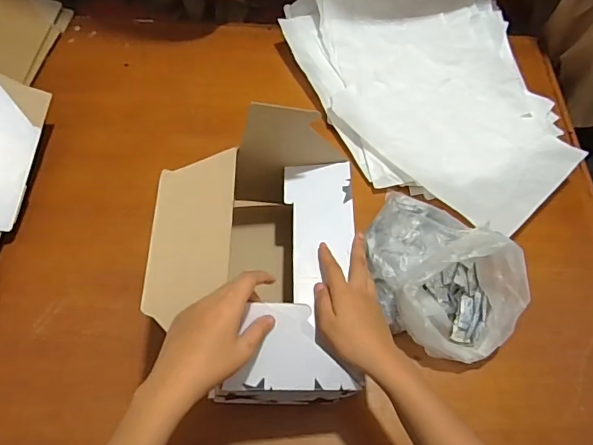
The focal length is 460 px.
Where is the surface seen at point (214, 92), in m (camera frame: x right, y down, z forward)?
(-0.139, -0.219, 0.778)

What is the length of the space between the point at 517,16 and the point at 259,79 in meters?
0.560

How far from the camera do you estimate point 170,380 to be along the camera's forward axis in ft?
1.172

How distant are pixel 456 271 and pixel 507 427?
0.632 feet

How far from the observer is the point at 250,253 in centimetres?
63.6

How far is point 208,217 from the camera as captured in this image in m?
0.497

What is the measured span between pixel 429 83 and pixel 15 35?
0.709 m

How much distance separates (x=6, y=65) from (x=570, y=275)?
0.936 meters

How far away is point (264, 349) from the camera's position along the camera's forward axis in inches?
17.45

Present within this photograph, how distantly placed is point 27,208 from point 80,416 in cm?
29.9

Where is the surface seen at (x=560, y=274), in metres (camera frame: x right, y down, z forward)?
(0.376, 0.074, 0.656)

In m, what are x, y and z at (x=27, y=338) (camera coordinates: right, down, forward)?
(-0.335, 0.145, 0.573)

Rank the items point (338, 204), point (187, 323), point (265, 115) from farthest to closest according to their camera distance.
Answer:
point (338, 204) → point (265, 115) → point (187, 323)

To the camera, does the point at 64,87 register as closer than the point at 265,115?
No

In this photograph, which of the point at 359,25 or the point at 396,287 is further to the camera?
the point at 359,25

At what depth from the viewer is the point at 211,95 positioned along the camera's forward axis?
2.543 feet

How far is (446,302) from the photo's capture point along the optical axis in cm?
59.8

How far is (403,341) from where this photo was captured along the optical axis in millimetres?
591

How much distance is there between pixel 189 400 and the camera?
0.357 m

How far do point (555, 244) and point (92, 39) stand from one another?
84.6 centimetres

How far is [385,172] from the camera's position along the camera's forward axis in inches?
27.48

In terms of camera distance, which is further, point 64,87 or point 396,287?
point 64,87

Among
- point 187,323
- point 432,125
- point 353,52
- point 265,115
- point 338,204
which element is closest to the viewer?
point 187,323
